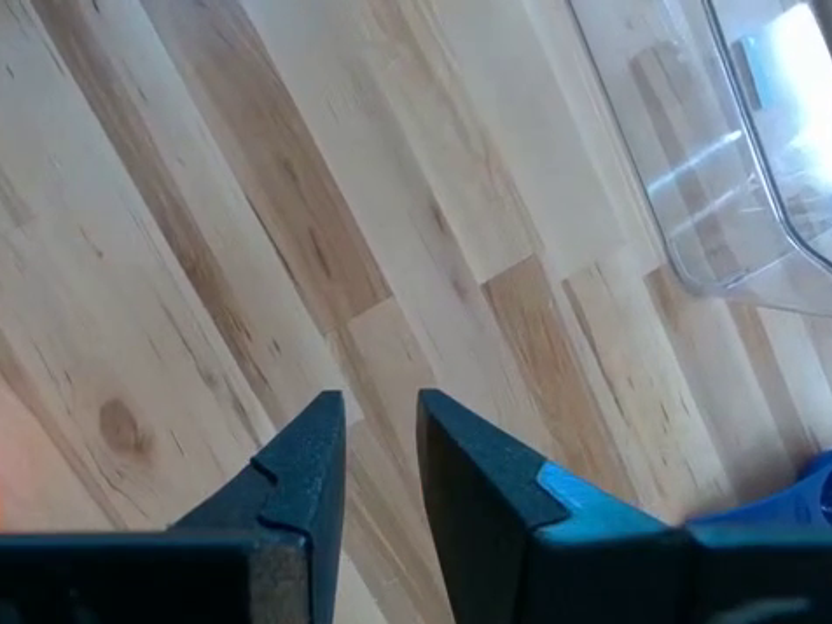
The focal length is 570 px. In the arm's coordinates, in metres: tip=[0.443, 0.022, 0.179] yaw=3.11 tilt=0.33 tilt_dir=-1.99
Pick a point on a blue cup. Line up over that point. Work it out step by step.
Blue cup: pixel (831, 490)
Spot straight below the gripper: (307, 333)
Gap right in the image ≈ 0.324 m
Gap up in the image ≈ -0.102 m
Image right, in the arm's axes = (cos(yaw), sin(yaw)) = (cos(3.11), sin(3.11)) = (-1.000, 0.032)
Image up, in the arm's axes = (-sin(yaw), cos(yaw)) = (-0.032, -1.000)
Move = gap right · image right + gap up · image up = 0.324 · (-1.000, 0.032) + (-0.102) · (-0.032, -1.000) = (-0.321, 0.112) m
Goal = tip + move = (0.443, 0.022) + (-0.321, 0.112) = (0.122, 0.134) m
Length of the move = √((-0.321)² + 0.112²) = 0.340 m
Lined up before the move (within 0.02 m)? 0.340 ≥ 0.02, so no
